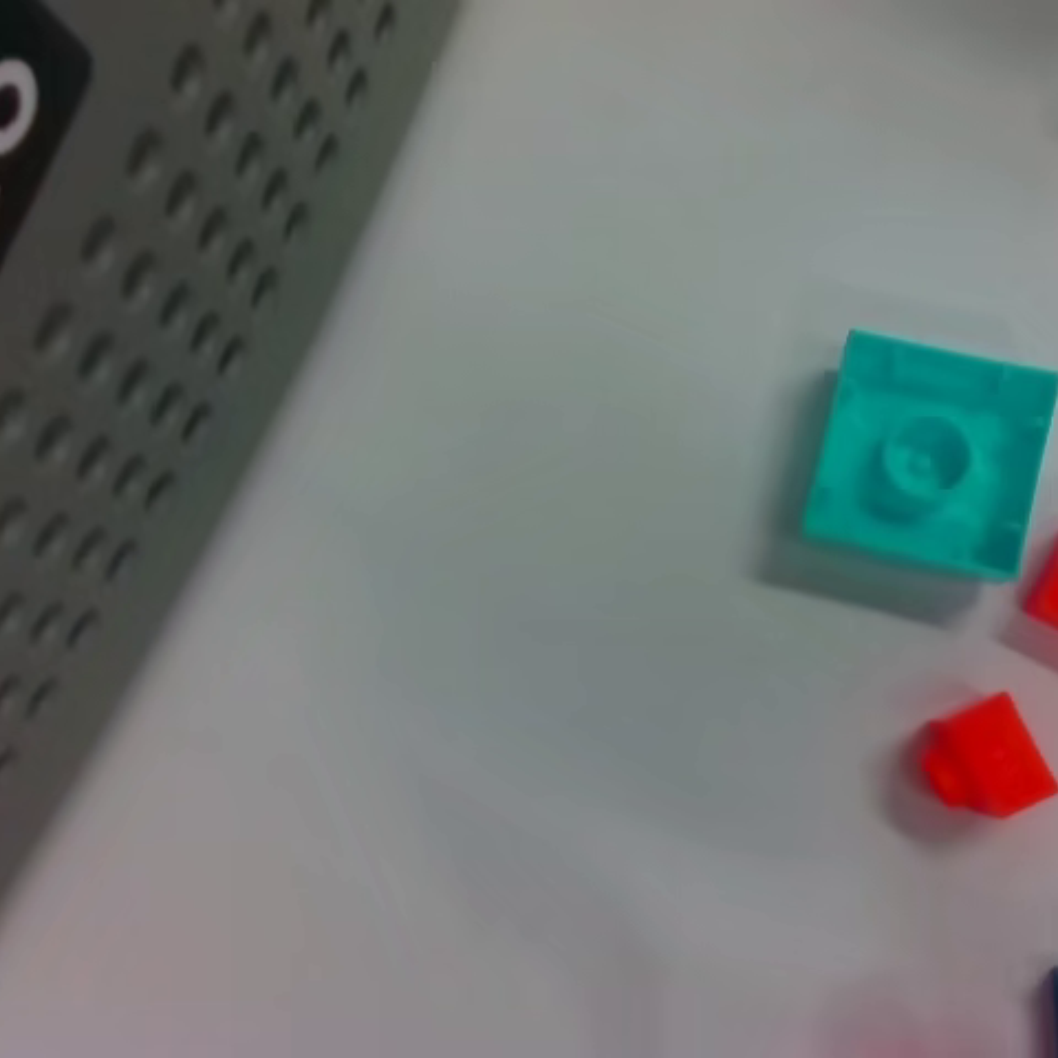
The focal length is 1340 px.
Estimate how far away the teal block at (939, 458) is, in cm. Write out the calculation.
Real size ≈ 3.1 cm
Opposite edges: (825, 433), (1036, 480)
Apparent size = √((1036 − 825)² + (480 − 433)²) = 216 px
Depth = focal length × real size / apparent size = 1340 × 3.1 / 216 = 19.2 cm
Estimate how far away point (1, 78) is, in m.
0.12
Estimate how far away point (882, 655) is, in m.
0.21
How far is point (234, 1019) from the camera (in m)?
0.20
